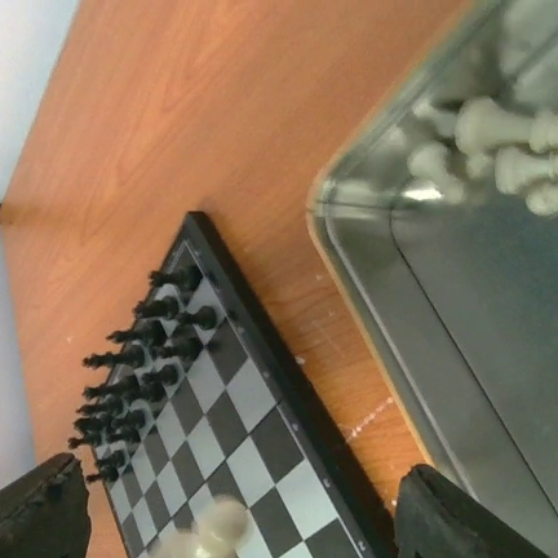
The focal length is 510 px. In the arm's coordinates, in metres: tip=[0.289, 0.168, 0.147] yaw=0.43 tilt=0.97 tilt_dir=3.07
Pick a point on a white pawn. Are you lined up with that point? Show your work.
White pawn: at (486, 128)
Going straight down, the gripper lands at: (550, 380)
Offset right in the image ≈ -0.016 m
Offset up in the image ≈ 0.088 m
Image right, in the arm's axes = (cos(yaw), sin(yaw)) = (cos(0.43), sin(0.43)) = (0.909, 0.417)
Image up, in the arm's axes = (-sin(yaw), cos(yaw)) = (-0.417, 0.909)
Move = offset right × image right + offset up × image up = -0.016 × (0.909, 0.417) + 0.088 × (-0.417, 0.909) = (-0.051, 0.073) m
Goal = tip + move = (0.289, 0.168) + (-0.051, 0.073) = (0.238, 0.241) m
Distance to move = √((-0.051)² + 0.073²) = 0.089 m
Lined up (within 0.02 m)? 0.089 ≥ 0.02, so no
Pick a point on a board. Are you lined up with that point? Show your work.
Board: at (242, 429)
Going straight down, the gripper lands at: (550, 380)
Offset right in the image ≈ -0.159 m
Offset up in the image ≈ -0.054 m
Image right, in the arm's axes = (cos(yaw), sin(yaw)) = (cos(0.43), sin(0.43)) = (0.909, 0.417)
Image up, in the arm's axes = (-sin(yaw), cos(yaw)) = (-0.417, 0.909)
Move = offset right × image right + offset up × image up = -0.159 × (0.909, 0.417) + (-0.054) × (-0.417, 0.909) = (-0.122, -0.115) m
Goal = tip + move = (0.289, 0.168) + (-0.122, -0.115) = (0.167, 0.053) m
Distance to move = √((-0.122)² + (-0.115)²) = 0.168 m
Lined up (within 0.02 m)? 0.168 ≥ 0.02, so no
